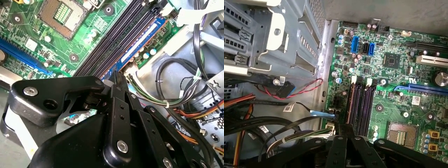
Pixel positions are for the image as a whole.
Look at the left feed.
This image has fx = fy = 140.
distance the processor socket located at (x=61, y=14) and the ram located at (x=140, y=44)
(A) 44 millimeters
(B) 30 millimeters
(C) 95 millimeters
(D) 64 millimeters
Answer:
C
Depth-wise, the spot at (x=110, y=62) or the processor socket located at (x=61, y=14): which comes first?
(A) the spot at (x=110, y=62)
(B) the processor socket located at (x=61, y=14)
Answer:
B
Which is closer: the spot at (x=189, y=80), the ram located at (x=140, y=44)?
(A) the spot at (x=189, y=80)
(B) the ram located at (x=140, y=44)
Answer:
B
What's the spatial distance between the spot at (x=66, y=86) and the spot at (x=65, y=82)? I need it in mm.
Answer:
4 millimeters.
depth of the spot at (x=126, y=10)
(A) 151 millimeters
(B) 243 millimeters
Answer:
A
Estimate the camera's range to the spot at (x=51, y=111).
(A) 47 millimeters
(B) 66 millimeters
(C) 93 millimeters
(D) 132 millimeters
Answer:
B
